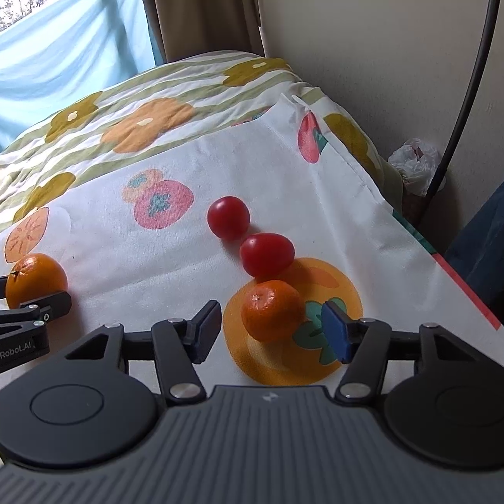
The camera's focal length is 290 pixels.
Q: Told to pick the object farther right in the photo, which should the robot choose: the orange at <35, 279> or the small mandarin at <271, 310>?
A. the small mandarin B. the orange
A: A
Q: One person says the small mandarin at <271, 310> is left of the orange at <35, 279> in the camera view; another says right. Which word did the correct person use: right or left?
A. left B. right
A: B
